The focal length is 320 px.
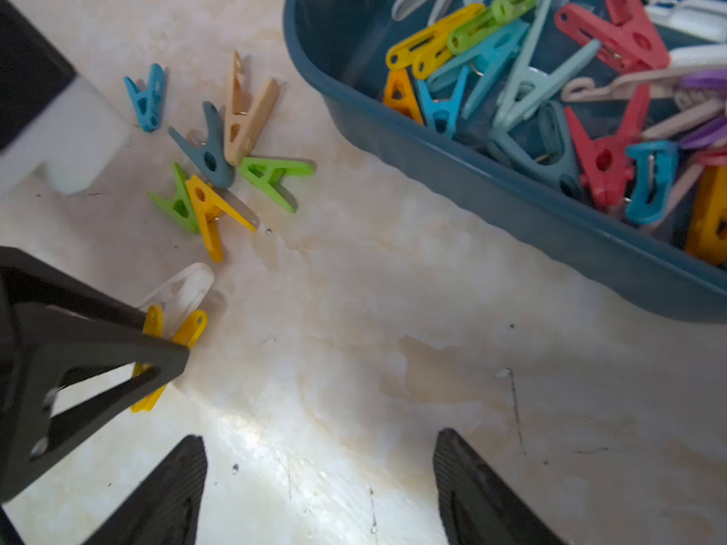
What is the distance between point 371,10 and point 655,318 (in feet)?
0.696

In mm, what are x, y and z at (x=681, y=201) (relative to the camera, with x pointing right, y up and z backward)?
(144, 30, -170)

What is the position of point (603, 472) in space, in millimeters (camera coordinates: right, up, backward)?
(101, -80, -154)

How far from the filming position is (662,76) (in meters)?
0.170

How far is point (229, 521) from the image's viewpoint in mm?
164

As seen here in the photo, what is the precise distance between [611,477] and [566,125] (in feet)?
0.483

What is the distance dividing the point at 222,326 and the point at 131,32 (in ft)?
0.829

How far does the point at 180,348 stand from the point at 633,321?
0.704ft

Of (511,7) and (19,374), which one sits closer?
(19,374)

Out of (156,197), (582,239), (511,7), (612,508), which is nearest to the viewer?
(582,239)

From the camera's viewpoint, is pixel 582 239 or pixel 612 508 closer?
pixel 582 239

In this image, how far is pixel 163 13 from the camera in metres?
0.247

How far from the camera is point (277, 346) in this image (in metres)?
0.180

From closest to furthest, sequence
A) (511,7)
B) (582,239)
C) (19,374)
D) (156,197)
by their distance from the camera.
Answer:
(19,374) < (582,239) < (511,7) < (156,197)

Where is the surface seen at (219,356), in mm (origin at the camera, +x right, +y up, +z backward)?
(-86, -46, -183)

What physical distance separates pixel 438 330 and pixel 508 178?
0.081 meters

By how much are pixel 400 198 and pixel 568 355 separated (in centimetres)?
10.8

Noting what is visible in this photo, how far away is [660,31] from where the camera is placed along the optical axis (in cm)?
18.7

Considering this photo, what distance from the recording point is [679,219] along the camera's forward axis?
169 mm

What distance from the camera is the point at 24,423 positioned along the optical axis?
0.092 m

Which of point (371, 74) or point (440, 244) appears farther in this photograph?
point (371, 74)

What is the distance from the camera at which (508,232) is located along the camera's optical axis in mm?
174

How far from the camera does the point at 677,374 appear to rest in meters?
0.160
